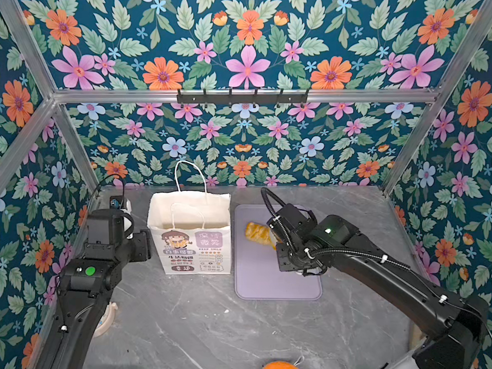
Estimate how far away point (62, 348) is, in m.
0.43
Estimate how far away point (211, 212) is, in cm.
90.2
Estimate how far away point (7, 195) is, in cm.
79.7
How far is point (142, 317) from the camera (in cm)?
91.3
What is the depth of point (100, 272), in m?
0.50
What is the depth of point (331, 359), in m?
0.83
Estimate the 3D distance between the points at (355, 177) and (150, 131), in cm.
81.3
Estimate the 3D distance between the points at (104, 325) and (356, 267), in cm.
69.7
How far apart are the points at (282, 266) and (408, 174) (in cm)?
75.5
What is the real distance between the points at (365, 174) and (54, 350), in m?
1.18
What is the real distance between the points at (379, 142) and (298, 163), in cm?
29.3
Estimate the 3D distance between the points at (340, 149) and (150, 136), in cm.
69.3
